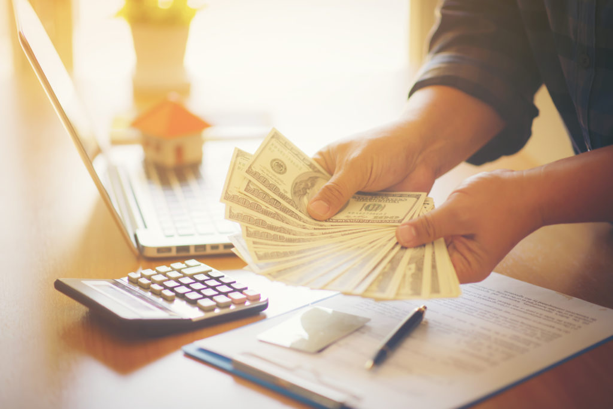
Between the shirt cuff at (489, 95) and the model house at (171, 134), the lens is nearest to the shirt cuff.
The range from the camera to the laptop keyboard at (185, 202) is 0.789 meters.
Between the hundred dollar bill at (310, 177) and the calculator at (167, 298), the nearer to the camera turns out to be the calculator.
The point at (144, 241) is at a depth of 0.672 meters.
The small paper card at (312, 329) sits 0.546 meters from the camera.
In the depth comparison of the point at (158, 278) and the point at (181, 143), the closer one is the point at (158, 278).
